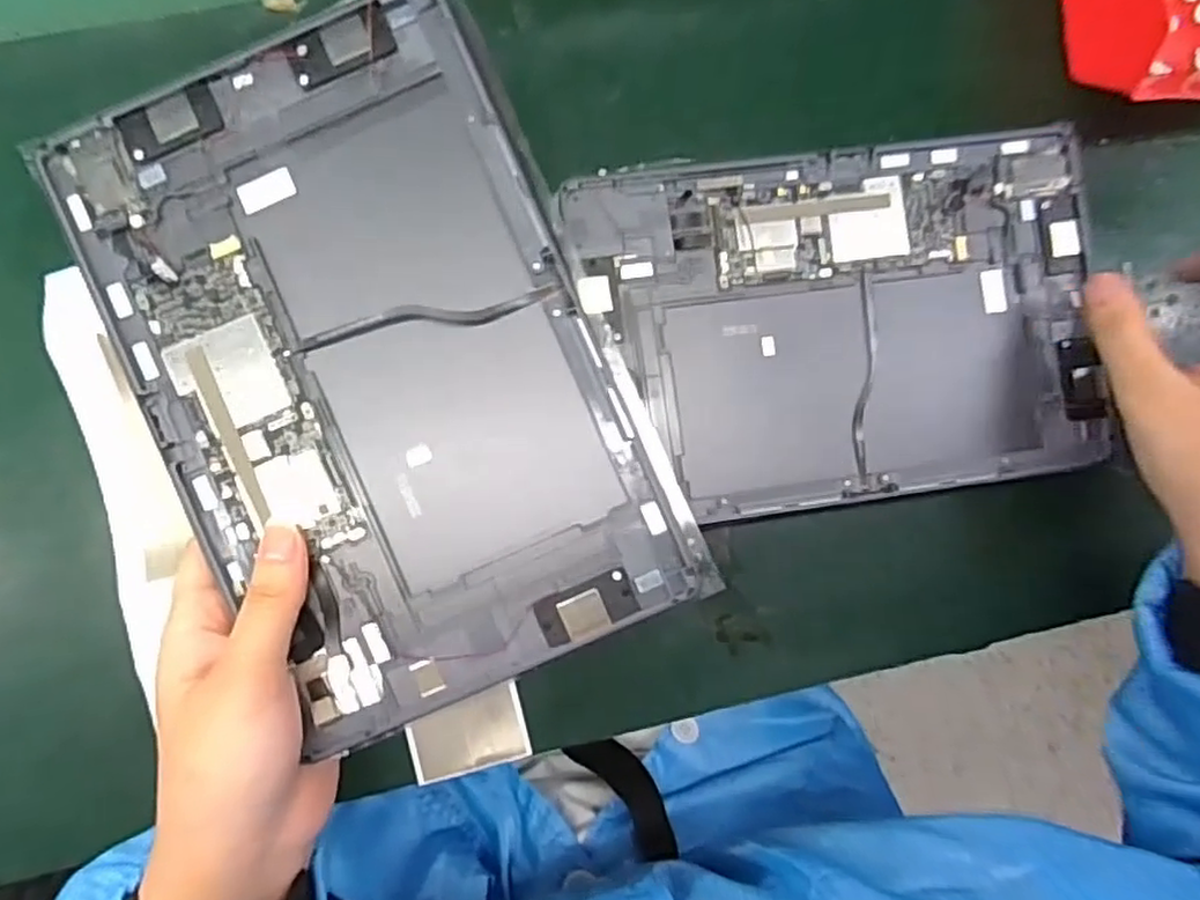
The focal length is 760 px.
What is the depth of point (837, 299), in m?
0.366
